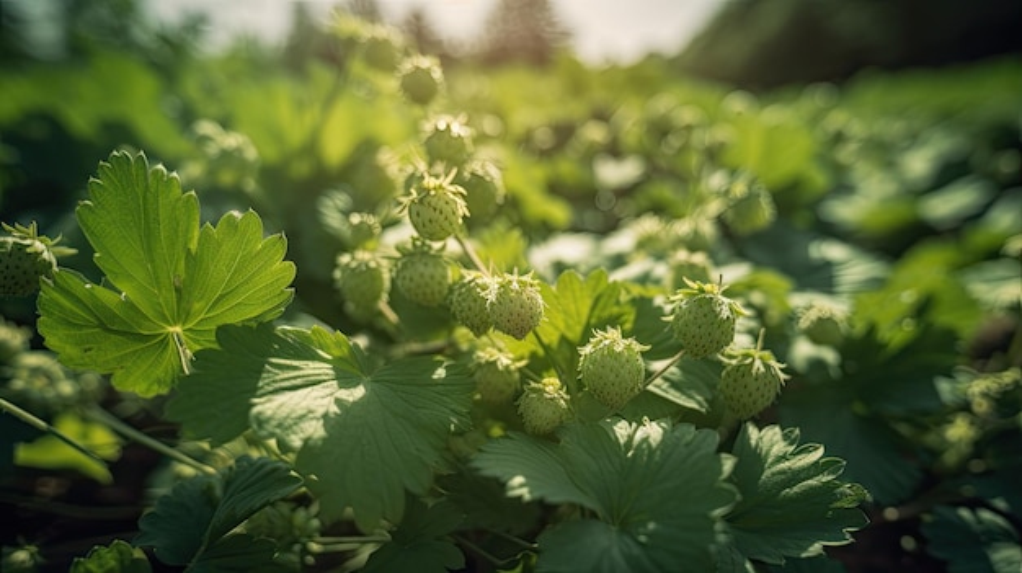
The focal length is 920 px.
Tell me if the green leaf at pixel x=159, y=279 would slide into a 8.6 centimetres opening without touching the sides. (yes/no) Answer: yes
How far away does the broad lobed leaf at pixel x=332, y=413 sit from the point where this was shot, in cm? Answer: 21.5 centimetres
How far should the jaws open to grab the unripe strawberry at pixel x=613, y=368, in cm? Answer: 1.6 centimetres
